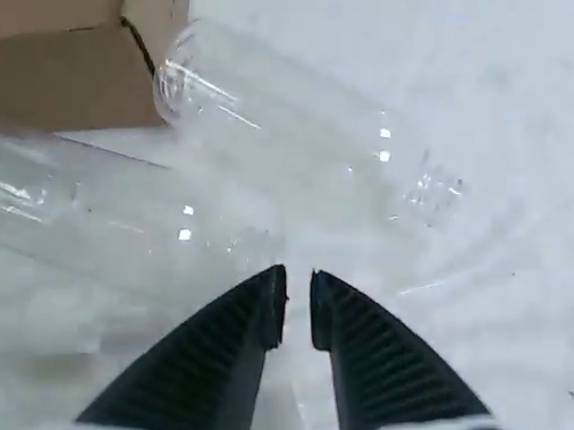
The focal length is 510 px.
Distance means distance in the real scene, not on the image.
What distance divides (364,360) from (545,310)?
0.094m

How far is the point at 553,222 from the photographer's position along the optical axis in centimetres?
17.8

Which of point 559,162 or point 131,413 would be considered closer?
point 131,413

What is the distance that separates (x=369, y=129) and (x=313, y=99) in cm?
2.7

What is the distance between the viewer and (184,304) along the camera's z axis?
17.7cm

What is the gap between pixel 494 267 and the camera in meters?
0.173

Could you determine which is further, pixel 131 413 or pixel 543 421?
pixel 543 421

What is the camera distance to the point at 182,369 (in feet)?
0.325

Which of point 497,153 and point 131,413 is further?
point 497,153

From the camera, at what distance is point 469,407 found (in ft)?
0.279

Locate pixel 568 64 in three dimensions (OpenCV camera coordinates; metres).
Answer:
(0.117, -0.063, 0.207)

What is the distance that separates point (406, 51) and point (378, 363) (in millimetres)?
155

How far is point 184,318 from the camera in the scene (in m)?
0.175

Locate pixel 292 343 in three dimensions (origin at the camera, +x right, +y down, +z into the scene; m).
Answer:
(0.002, 0.042, 0.168)

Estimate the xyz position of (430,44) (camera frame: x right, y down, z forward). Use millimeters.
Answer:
(62, -73, 216)

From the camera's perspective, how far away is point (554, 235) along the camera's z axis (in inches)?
6.95

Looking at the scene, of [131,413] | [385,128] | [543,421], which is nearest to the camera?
[131,413]

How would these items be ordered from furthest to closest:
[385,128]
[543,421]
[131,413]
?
[385,128] > [543,421] > [131,413]

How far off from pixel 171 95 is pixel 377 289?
114 mm

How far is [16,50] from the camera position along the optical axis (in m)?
0.176

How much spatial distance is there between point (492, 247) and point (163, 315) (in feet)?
0.380

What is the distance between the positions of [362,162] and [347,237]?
0.104ft

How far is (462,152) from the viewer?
0.633ft
